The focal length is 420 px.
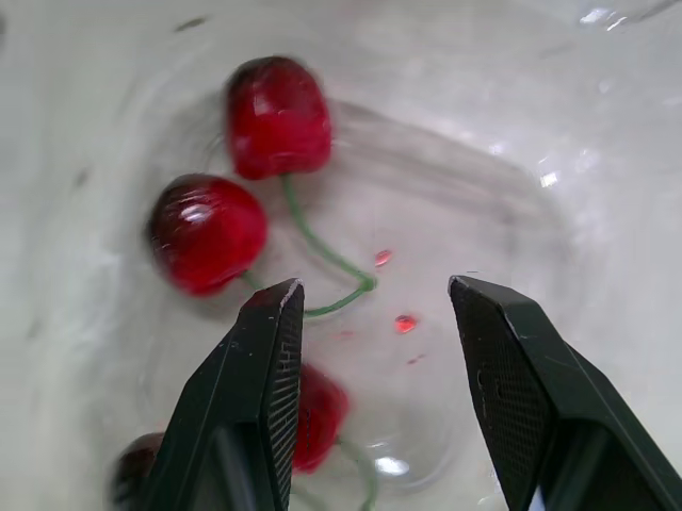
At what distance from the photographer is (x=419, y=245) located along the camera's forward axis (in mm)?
129

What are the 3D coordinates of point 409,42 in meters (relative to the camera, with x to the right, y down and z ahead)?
(0.020, -0.064, 0.123)

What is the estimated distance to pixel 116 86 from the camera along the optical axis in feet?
0.376

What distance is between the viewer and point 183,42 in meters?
0.115

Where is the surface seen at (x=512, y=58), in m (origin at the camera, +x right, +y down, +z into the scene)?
(0.052, -0.061, 0.127)

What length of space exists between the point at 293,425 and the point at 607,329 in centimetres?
10.5

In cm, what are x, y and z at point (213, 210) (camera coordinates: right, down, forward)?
(-3.2, -1.1, 10.2)

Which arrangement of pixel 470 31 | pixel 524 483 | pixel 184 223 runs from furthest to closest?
pixel 470 31 → pixel 184 223 → pixel 524 483

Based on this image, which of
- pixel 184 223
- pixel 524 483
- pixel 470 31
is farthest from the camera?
pixel 470 31

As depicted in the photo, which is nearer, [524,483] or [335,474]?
[524,483]

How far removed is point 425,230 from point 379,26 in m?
0.062

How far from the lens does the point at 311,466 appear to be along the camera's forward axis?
117 millimetres

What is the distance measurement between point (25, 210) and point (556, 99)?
159 mm

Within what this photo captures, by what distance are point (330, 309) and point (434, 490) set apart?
67 millimetres

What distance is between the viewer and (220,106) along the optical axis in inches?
4.72

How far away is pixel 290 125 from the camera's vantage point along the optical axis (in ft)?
0.329

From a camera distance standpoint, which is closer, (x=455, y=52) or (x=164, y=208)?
(x=164, y=208)

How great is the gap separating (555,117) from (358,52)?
0.064 meters

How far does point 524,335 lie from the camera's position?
0.069m

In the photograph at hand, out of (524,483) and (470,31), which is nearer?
(524,483)

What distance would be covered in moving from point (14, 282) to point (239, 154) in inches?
2.94

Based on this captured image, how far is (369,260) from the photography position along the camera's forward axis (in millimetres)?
128

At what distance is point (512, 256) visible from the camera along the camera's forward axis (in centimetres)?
13.2
